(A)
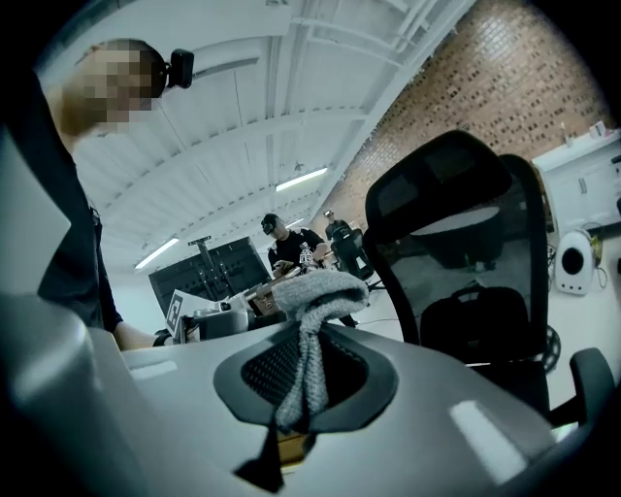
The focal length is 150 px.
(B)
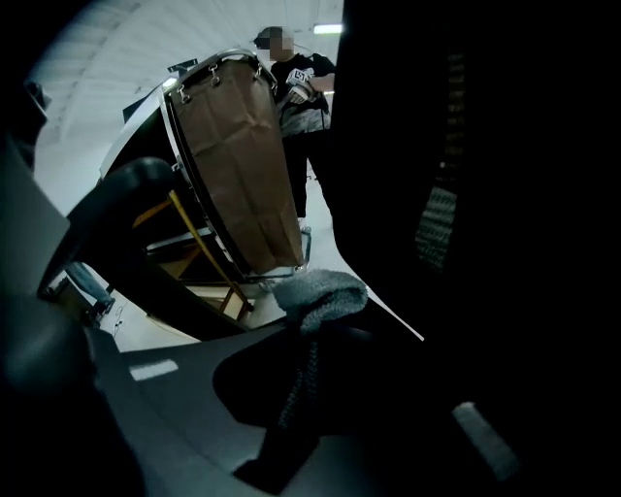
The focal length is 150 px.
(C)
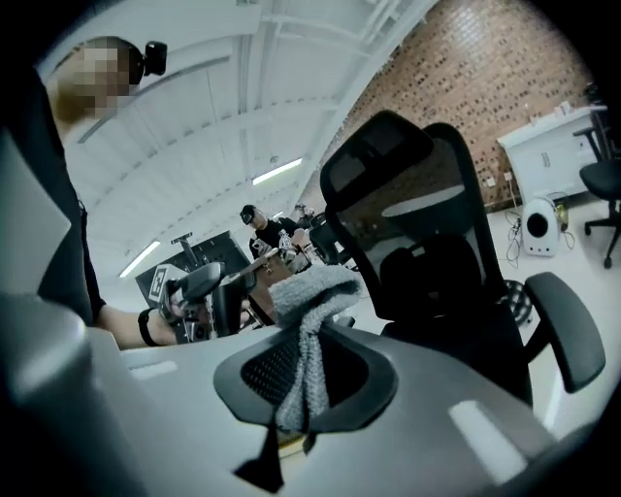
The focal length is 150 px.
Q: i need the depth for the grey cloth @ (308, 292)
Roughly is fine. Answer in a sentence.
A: Its depth is about 0.1m.
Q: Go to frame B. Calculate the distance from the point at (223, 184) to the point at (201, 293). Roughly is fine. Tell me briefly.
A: Around 0.7m.
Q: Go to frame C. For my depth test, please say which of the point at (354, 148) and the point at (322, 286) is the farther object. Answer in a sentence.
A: That's the point at (354, 148).
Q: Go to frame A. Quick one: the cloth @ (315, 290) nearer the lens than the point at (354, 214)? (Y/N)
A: Y
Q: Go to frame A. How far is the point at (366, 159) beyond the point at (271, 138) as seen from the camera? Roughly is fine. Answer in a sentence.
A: It's 0.7m deeper.
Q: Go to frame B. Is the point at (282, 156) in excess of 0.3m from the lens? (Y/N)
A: Y
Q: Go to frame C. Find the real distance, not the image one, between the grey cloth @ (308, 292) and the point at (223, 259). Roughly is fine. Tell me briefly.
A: About 1.7m.
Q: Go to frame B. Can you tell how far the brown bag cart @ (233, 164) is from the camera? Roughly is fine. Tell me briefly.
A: 0.4m.
